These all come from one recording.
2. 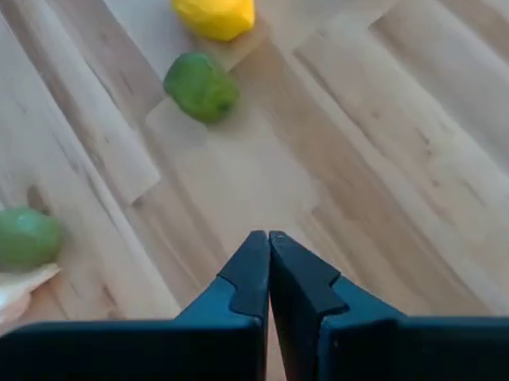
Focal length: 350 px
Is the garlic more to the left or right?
Left
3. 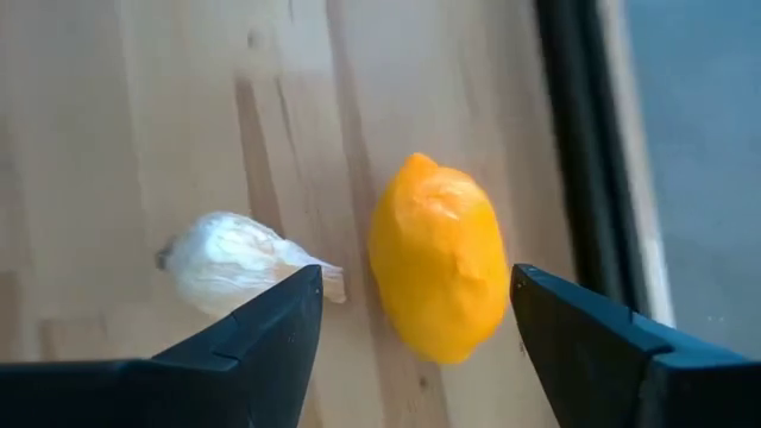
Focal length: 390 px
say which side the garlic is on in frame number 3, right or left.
Left
